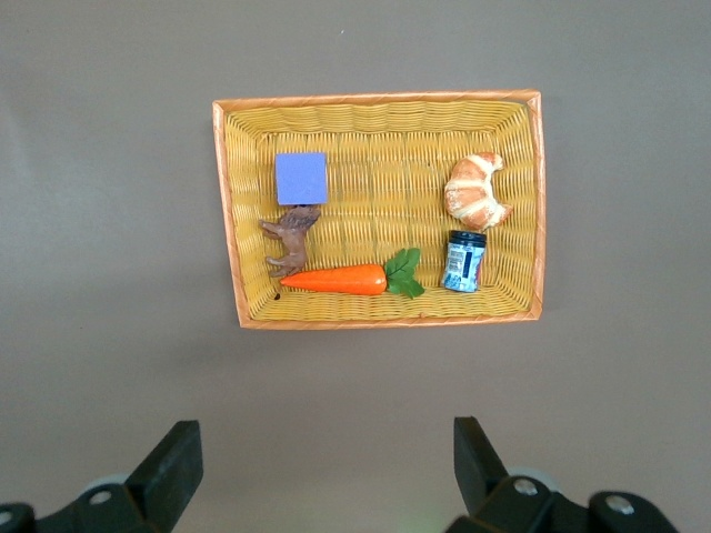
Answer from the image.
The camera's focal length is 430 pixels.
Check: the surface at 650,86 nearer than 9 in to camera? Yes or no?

No.

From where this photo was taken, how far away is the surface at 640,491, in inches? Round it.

26 in.

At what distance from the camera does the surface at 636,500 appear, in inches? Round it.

4 in.

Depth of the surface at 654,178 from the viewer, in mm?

583 mm.

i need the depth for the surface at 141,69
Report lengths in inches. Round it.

22 in.

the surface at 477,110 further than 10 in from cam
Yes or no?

Yes.

